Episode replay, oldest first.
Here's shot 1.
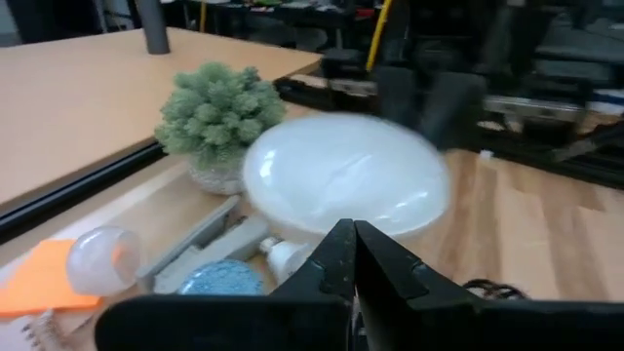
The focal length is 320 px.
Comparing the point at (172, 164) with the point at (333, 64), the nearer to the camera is the point at (333, 64).
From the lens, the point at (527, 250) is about 33.8 cm away.
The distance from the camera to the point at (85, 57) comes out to 83.1 cm.
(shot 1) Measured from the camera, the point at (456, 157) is 49.8 cm away.
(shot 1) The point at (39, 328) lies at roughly 22.3 cm from the camera.
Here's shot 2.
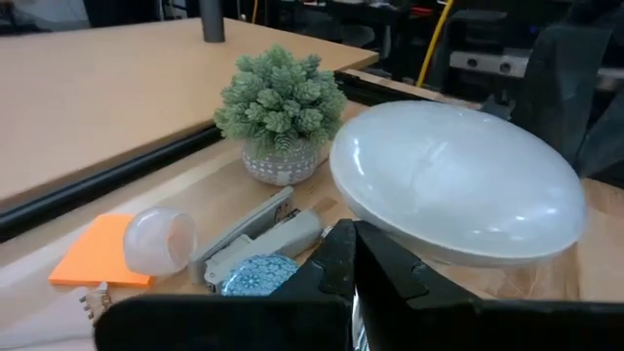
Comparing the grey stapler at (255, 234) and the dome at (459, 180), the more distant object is the grey stapler.
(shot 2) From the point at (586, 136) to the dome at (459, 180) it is 6.2 cm.
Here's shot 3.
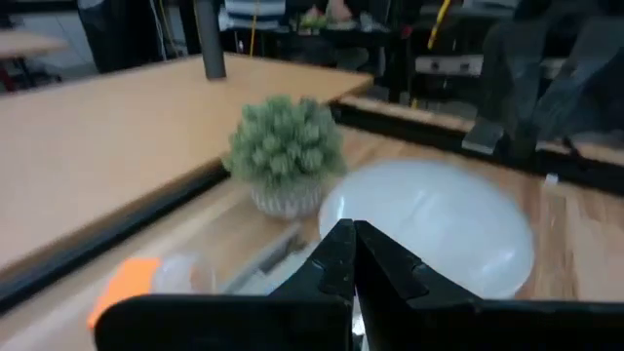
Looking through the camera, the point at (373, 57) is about 251.8 cm away.
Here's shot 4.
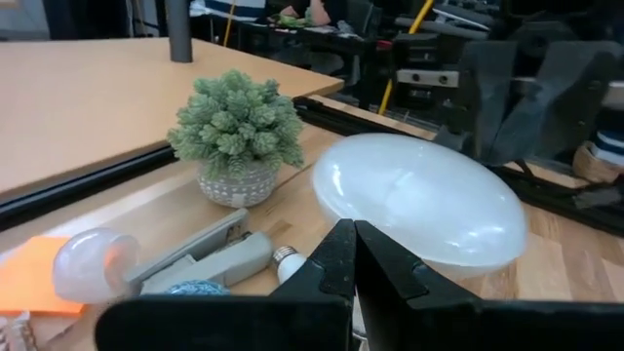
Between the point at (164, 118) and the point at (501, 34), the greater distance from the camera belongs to the point at (164, 118).
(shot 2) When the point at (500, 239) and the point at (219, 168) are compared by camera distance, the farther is the point at (219, 168).
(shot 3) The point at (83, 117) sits 70.6 cm from the camera.
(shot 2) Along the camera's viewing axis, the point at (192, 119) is 50.2 cm out.
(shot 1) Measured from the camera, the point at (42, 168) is 40.6 cm away.
